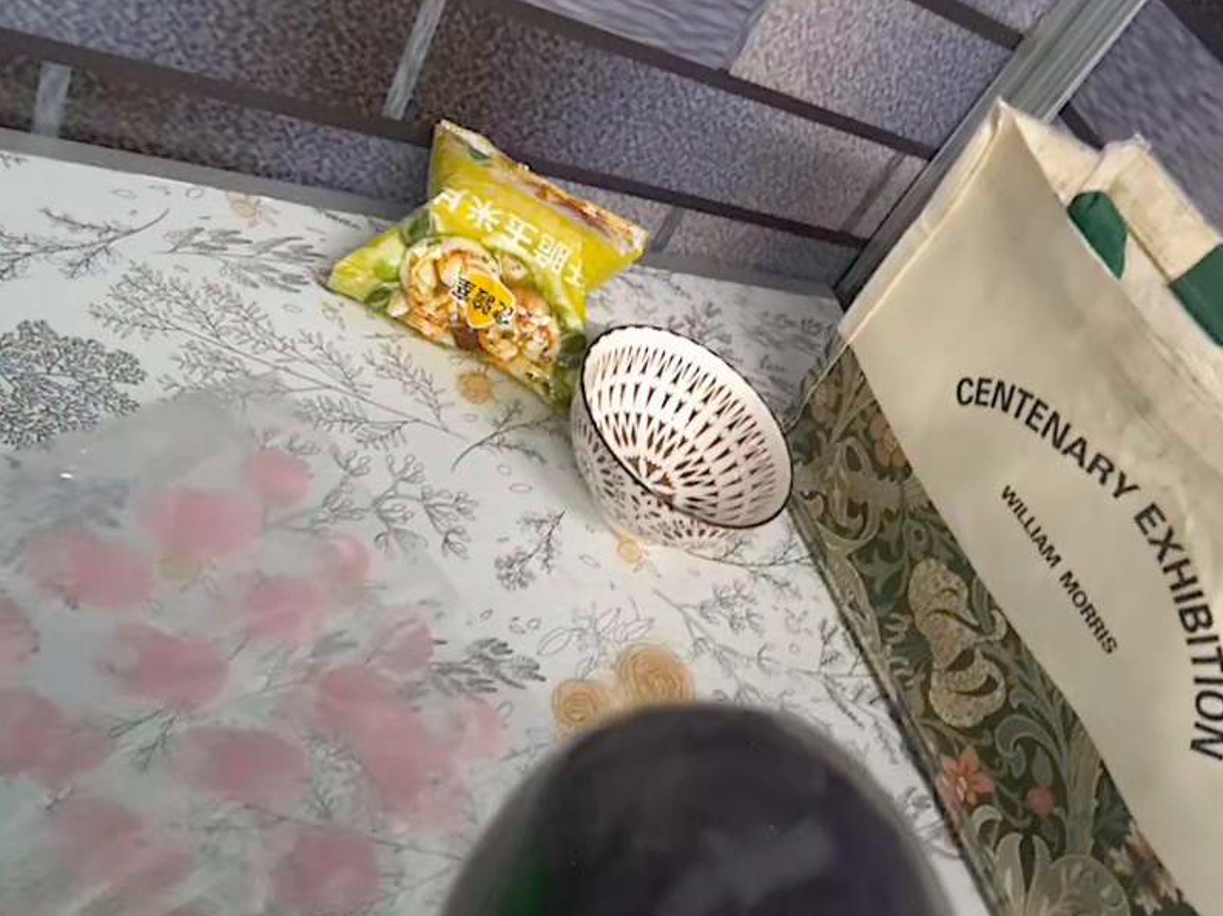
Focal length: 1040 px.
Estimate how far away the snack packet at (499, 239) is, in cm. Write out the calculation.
Real size ~ 9.5 cm
Endpoints: (446, 344), (534, 172)
Size in the image = sqrt((534 - 446)**2 + (344 - 172)**2) = 193 px
Depth = focal length * real size / size in the image = 1040 * 9.5 / 193 = 51.2 cm
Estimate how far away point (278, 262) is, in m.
0.486
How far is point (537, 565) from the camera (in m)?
0.459
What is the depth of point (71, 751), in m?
0.314
